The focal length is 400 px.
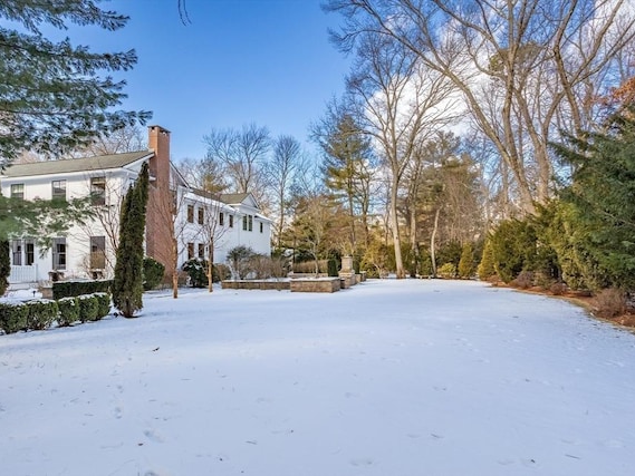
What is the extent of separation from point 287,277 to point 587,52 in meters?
17.3

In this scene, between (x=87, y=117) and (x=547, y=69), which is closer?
(x=87, y=117)

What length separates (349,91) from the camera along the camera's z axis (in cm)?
2300

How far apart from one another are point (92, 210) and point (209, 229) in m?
10.4

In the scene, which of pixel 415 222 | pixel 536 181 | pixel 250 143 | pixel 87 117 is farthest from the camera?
pixel 250 143

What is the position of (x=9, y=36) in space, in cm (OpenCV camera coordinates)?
(-331, -217, 431)

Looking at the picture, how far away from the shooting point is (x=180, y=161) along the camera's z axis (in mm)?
33868

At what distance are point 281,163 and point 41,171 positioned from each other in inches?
754

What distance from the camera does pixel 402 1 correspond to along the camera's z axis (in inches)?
621

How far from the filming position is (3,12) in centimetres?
439

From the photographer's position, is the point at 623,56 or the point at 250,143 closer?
the point at 623,56

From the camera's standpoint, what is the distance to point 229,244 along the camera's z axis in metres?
23.9

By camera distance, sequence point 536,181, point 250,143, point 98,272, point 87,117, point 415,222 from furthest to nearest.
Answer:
point 250,143 → point 415,222 → point 536,181 → point 98,272 → point 87,117

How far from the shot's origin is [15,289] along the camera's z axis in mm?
15823

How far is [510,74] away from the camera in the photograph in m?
14.5

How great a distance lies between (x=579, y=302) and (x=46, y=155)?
11819mm

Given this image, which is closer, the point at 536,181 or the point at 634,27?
the point at 634,27

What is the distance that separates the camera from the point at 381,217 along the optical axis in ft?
106

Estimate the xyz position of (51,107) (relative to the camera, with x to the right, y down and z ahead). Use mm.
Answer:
(-3070, -1511, 4628)

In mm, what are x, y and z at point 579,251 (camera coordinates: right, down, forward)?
(6127, 312, 9252)

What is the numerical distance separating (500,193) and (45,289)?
25.0 meters

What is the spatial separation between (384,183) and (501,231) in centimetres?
1574

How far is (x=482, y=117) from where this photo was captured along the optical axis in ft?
52.2
